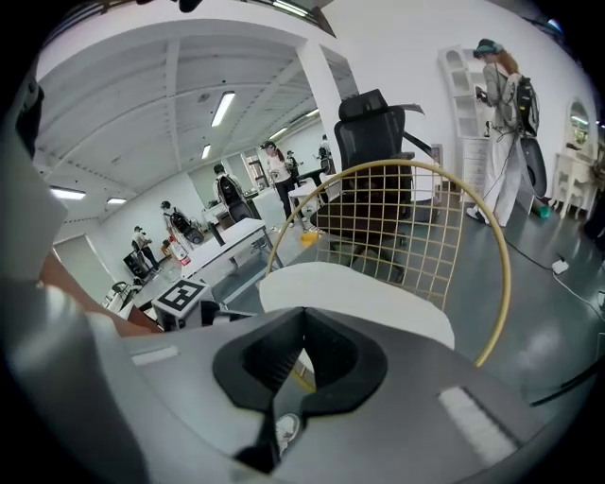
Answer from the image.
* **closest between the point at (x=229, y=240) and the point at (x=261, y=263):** point at (x=229, y=240)
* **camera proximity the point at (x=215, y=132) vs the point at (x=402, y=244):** point at (x=402, y=244)
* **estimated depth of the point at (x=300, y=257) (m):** 1.3
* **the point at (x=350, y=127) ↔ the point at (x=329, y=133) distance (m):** 0.9
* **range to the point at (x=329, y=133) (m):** 1.5
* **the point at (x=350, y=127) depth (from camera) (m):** 0.8
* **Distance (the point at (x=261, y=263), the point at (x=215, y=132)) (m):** 4.3
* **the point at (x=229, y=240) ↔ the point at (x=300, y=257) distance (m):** 0.6
